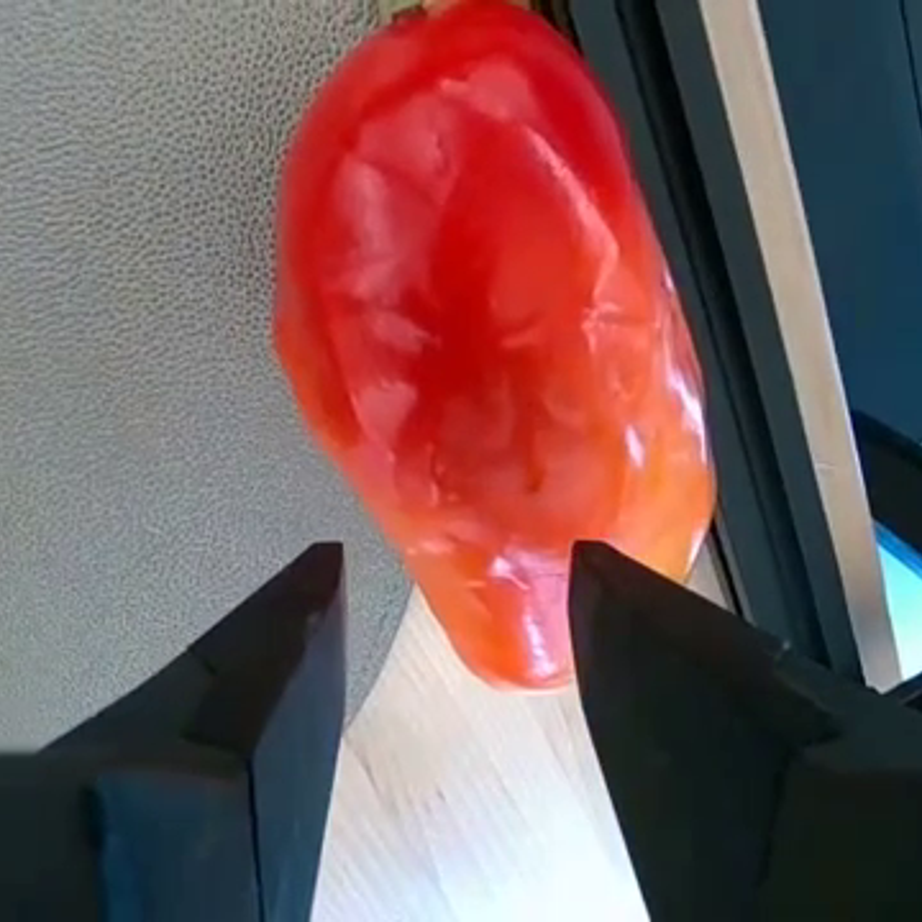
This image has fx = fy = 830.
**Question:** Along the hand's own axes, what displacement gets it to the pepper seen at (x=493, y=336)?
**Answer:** right: 0.8cm, up: 3.1cm, forward: 1.8cm

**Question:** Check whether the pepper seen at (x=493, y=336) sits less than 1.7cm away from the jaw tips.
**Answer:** no

